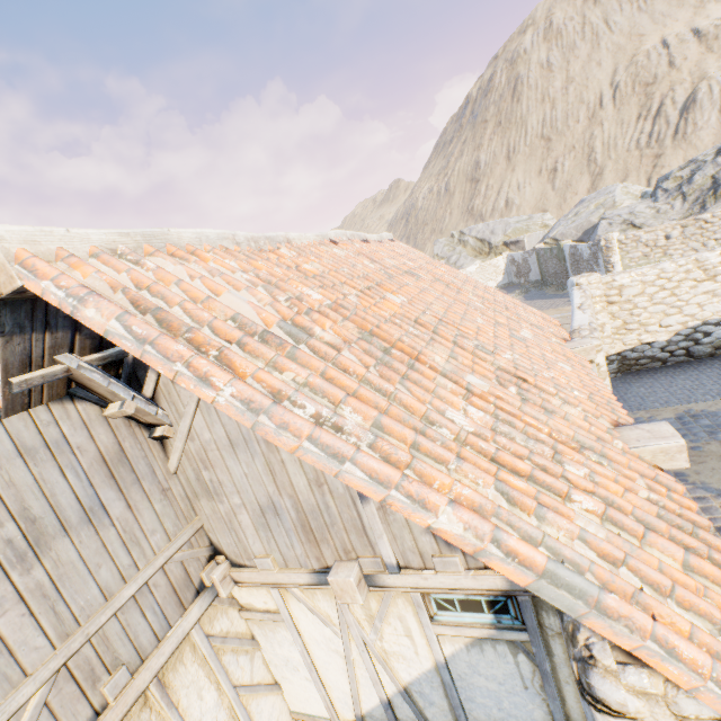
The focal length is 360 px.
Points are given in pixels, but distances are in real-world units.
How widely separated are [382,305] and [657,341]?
10.9 m

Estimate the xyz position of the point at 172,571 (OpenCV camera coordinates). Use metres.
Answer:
(-1.57, 1.77, 3.01)

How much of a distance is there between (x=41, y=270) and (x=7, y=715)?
245 cm

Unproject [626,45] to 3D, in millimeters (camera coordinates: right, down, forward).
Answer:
(43004, -50823, 58188)

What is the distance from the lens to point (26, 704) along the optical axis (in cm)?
209

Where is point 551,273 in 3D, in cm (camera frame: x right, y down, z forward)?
(1520, -695, 2870)

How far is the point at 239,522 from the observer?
3162 mm

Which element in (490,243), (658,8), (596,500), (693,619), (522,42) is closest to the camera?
(693,619)

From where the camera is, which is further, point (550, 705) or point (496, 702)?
point (496, 702)

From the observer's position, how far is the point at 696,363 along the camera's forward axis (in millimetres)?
10164

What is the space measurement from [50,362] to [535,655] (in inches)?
155

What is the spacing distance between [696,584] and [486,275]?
38.7 meters

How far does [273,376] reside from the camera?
70.7 inches

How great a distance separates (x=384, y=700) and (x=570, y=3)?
106817 mm

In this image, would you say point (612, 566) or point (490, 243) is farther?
point (490, 243)

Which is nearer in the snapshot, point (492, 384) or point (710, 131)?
point (492, 384)

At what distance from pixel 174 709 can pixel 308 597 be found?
1276 millimetres

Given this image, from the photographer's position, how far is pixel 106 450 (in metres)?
2.77

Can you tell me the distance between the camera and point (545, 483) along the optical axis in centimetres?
201

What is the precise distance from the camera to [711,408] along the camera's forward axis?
8.12 m

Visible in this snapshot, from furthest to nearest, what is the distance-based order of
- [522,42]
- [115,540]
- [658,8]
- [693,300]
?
[522,42] > [658,8] > [693,300] > [115,540]

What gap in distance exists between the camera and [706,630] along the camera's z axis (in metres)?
1.59

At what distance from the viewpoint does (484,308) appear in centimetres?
578
